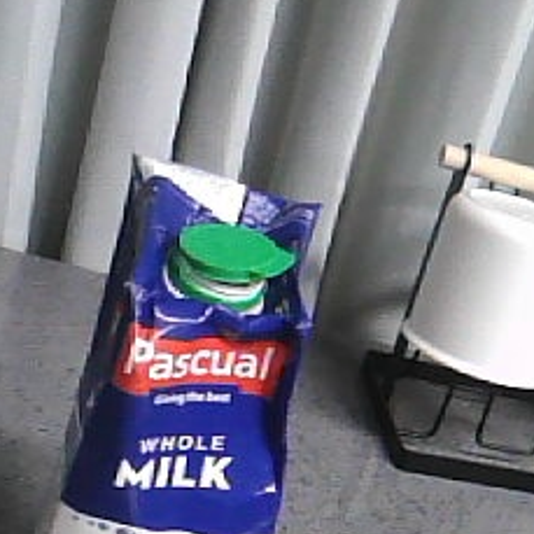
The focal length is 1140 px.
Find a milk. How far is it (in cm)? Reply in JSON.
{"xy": [204, 453], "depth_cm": 35.3}
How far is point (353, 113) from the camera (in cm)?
78.0
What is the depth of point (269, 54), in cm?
76.6
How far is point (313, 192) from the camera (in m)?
0.795
